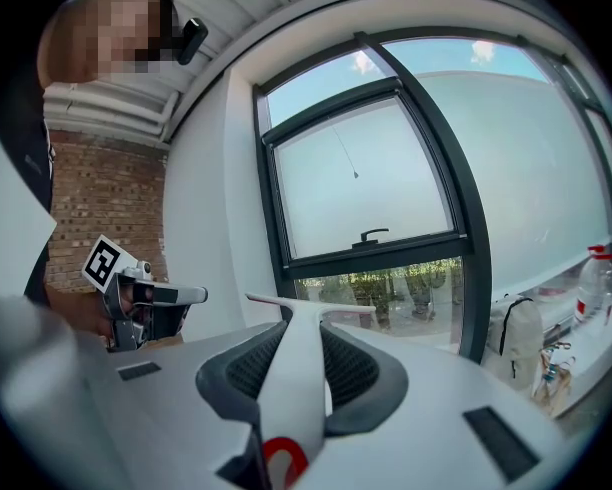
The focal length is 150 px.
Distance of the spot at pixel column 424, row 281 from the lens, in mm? It's roughly 577 millimetres from the lens.
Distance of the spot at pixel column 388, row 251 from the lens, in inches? Roughly 23.1 inches from the viewpoint.
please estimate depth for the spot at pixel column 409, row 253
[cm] The depth is 54.9 centimetres.
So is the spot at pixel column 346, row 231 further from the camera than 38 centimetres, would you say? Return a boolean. true
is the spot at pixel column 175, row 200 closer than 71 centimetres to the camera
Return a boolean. false
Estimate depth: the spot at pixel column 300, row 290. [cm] 86.3 centimetres from the camera.
